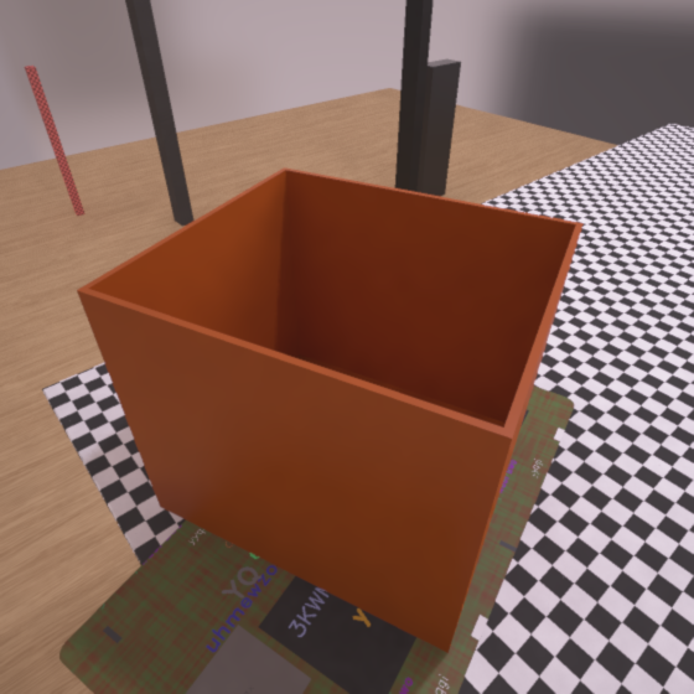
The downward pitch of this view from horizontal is 39°.
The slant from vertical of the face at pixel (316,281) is 0°.
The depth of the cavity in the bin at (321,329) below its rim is 269 mm.
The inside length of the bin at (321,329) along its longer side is 311 mm.
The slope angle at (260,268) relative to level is 90°.
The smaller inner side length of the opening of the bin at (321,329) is 278 mm.
